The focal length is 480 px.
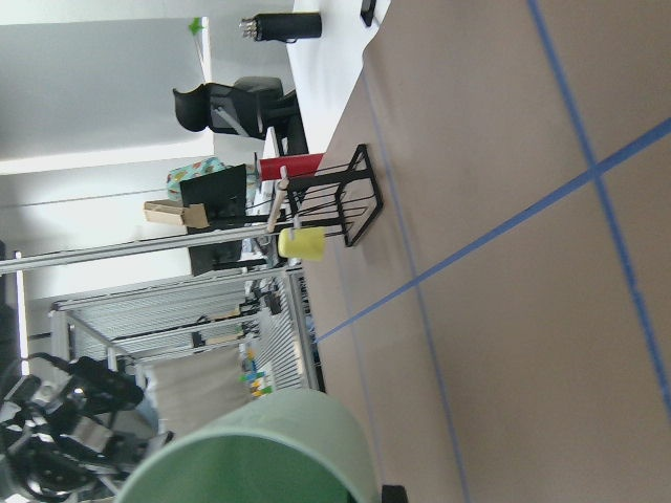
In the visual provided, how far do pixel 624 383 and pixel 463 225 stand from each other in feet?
0.889

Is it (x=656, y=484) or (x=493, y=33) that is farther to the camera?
(x=493, y=33)

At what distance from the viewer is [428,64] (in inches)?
25.77

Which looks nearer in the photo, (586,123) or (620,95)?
(620,95)

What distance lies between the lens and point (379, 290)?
38.02 inches

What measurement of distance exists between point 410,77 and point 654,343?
48.0cm

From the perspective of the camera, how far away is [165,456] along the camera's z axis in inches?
6.46

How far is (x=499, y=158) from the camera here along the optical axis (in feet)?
1.781

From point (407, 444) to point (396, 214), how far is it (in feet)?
1.513

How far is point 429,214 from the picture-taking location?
0.722 metres

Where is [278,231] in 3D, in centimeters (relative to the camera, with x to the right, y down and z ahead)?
(-12.8, -4.2, 108.2)

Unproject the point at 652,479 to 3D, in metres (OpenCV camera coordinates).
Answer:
(0.273, 0.198, 0.414)

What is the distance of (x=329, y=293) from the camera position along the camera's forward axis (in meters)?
1.327

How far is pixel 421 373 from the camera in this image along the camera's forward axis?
83.6 centimetres

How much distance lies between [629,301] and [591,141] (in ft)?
0.460

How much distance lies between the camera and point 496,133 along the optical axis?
542 millimetres

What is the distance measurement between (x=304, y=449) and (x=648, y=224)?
357 mm

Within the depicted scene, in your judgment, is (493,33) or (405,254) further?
(405,254)

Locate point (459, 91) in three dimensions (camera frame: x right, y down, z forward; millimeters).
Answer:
(153, -195, 595)

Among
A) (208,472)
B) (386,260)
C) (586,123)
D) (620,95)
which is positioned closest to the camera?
(208,472)

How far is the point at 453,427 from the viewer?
0.749 meters

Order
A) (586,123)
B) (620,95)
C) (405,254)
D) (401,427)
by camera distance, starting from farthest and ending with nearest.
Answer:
(401,427), (405,254), (586,123), (620,95)

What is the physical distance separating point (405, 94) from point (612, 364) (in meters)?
0.474
